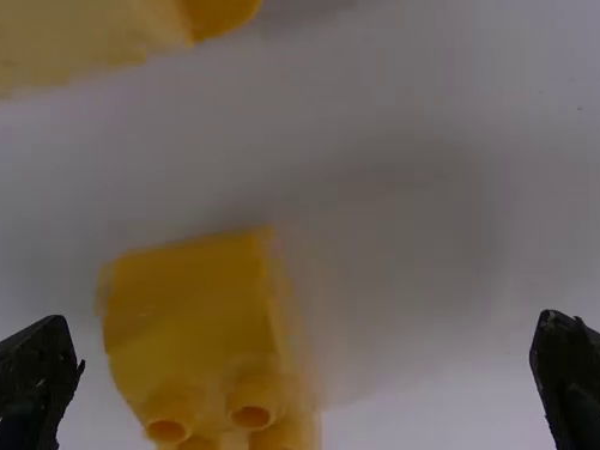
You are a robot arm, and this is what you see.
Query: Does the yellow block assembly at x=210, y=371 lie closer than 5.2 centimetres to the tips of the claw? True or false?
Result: true
